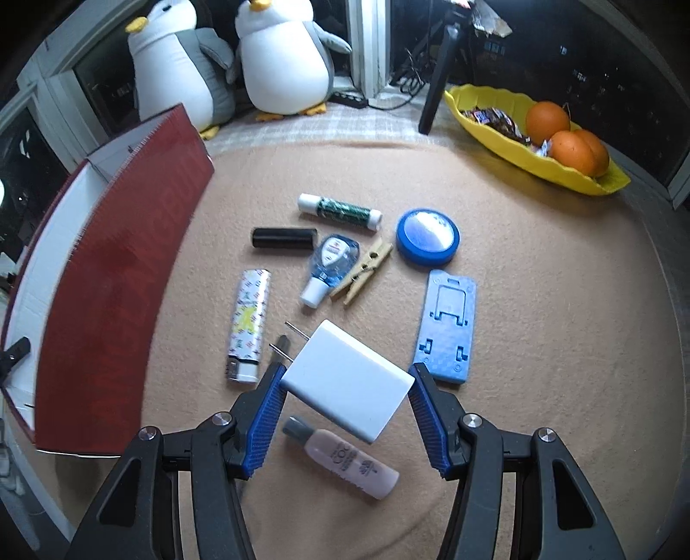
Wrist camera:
Point (387, 471) is at a depth of 12.3 cm.
Measured in 3D, the distance from point (330, 494) to point (222, 425) is 10.4 cm.
Depth-wise, of point (295, 468) and point (464, 138), the nearer is point (295, 468).
The camera sees point (260, 213) at a depth of 22.7 cm.
